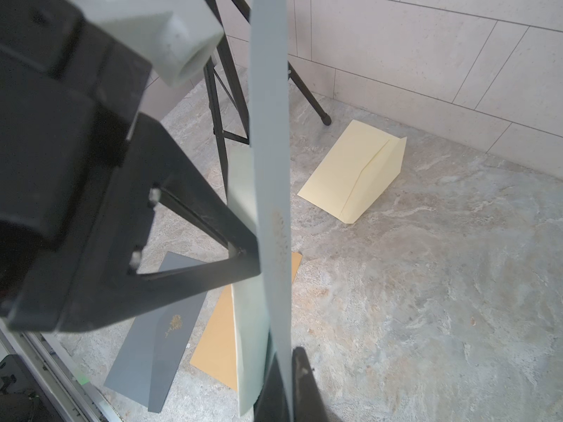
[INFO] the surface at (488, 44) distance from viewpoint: 35 centimetres.
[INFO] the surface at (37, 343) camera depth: 43 centimetres.
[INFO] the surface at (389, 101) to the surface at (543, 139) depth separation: 12 centimetres.
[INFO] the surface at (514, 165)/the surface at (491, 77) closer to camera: The surface at (491, 77).
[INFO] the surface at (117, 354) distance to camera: 40 centimetres.
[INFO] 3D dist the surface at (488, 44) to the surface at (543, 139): 18 centimetres.
